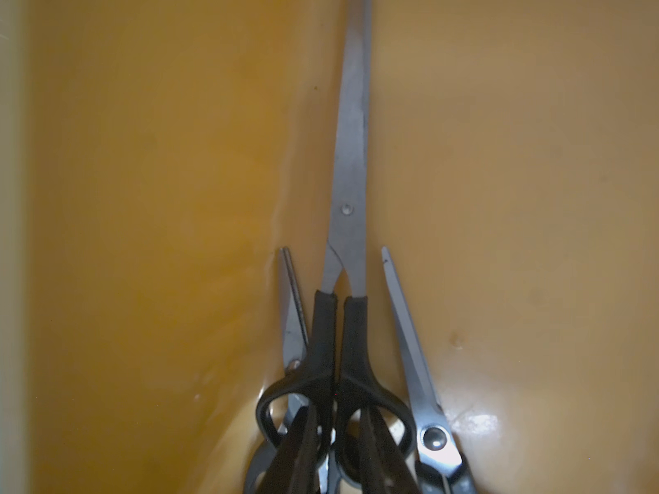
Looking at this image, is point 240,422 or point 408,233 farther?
point 240,422

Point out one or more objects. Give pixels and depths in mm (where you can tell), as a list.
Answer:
- long scissors (348, 205): 89 mm
- storage box (127, 257)

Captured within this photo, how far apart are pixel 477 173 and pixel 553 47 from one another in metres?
0.034

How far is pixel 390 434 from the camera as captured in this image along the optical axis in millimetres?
73

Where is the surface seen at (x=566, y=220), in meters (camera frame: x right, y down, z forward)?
(0.069, -0.007, 0.076)

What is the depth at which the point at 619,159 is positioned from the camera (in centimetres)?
7.2

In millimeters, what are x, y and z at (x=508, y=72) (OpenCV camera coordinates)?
(49, -45, 75)

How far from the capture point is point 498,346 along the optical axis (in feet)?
0.281

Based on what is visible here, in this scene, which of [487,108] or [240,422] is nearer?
[487,108]

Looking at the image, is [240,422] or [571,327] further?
[240,422]

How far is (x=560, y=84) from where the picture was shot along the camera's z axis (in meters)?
0.073

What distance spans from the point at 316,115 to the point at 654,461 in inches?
5.96

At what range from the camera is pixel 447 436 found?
9.0 centimetres

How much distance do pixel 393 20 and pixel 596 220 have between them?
3.09 inches

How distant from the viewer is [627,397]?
80 millimetres

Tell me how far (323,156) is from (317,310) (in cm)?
4.9

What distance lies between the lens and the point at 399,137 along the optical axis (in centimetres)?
8.3

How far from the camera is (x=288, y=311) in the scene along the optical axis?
0.104 meters
